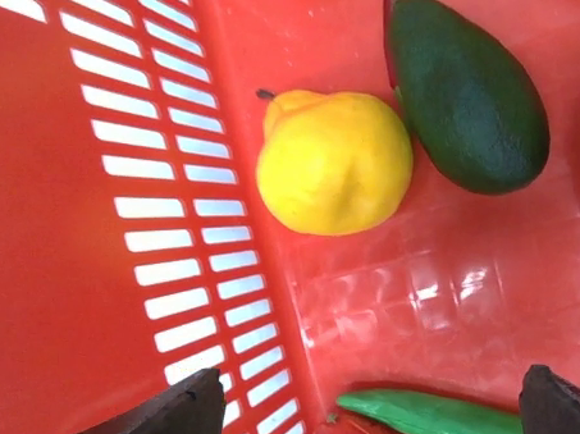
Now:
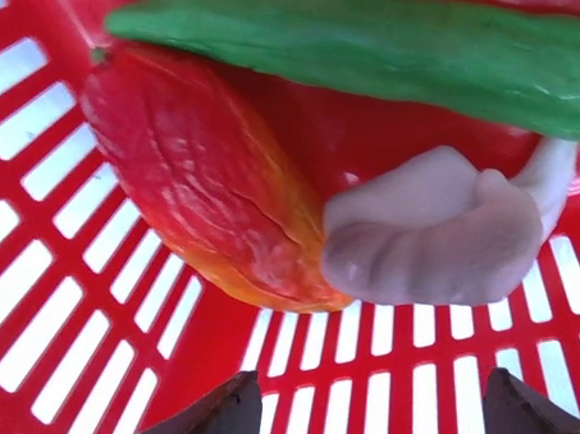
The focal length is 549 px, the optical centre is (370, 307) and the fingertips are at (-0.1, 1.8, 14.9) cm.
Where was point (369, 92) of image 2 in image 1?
out of view
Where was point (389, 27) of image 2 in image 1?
[492, 430]
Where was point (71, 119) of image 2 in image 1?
out of view
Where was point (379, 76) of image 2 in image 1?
out of view
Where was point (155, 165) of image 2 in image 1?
out of view
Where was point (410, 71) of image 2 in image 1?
out of view
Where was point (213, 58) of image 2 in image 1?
[390, 427]
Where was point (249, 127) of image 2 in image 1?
out of view
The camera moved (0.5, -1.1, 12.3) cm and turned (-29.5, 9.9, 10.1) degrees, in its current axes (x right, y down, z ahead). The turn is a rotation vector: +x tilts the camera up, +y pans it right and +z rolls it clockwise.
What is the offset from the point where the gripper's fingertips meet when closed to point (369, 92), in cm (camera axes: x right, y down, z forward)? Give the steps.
In image 1: out of view, so can't triangulate
Depth ≈ 17.2 cm
Right of the camera = (x − centre x) × depth ÷ focal length = (369 − 370) × 17.2 ÷ 549 = 0.0 cm
Down from the camera = (y − centre y) × depth ÷ focal length = (92 − 307) × 17.2 ÷ 549 = -6.7 cm
Offset = (right, down, depth) − fingertips = (0.0, -6.7, 17.2) − (-0.1, 1.8, 14.9) = (0.1, -8.5, 2.3) cm
Would closing now pinch that exact spot? no
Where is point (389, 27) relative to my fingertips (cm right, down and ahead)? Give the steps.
In image 1: (492, 430)
Lens distortion: small
With the camera's turn undone = (492, 430) rotated by (29.5, -9.9, -10.1) degrees = (390, 126)
Disparity in y = 126 − 27 = 99 px
Pixels from centre = 126 − 307 = -181 px
Depth = (focal length × move down − pixels from centre × move ahead) ÷ disparity = (549 × (-1.1) − (-181) × 12.3) ÷ 99 = (-603.9 − (-2226.3)) ÷ 99 = 1622.4 ÷ 99 = 16.4 cm
Right of the camera = (x − centre x) × depth ÷ focal length = (389 − 370) × 16.4 ÷ 549 = 0.6 cm
Down from the camera = (y − centre y) × depth ÷ focal length = (27 − 307) × 16.4 ÷ 549 = -8.4 cm
Offset = (right, down, depth) − fingertips = (0.6, -8.4, 16.4) − (-0.1, 1.8, 14.9) = (0.7, -10.2, 1.5) cm
Would closing now pinch that exact spot? no
